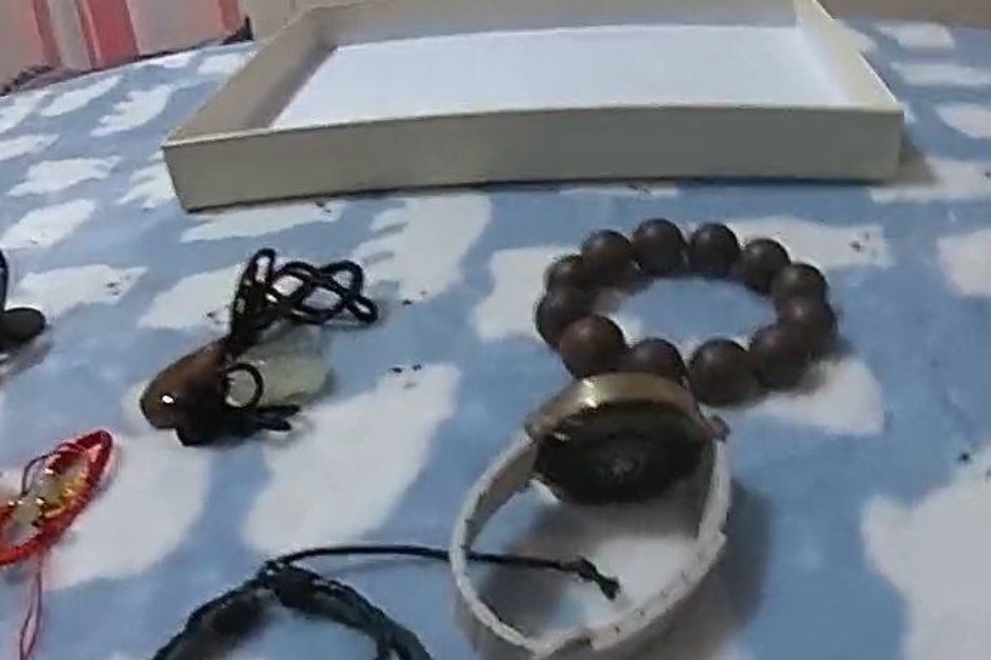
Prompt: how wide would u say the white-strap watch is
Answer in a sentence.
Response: My estimate is 5.5 cm.

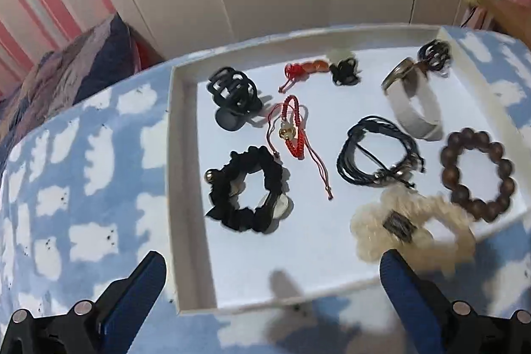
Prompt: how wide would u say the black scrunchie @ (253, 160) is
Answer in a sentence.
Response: My estimate is 5.7 cm.

